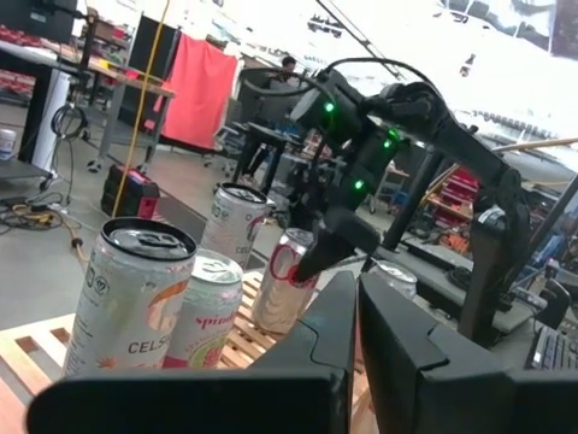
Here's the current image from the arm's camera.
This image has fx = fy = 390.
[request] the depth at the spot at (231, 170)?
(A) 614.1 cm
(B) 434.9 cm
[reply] A
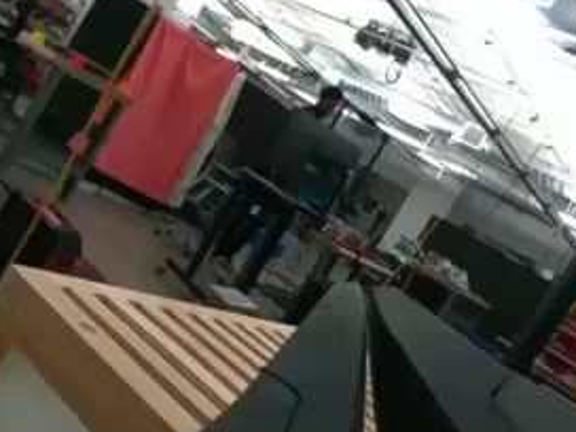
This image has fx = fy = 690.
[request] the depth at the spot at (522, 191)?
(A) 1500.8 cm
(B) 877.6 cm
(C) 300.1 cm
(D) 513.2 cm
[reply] D
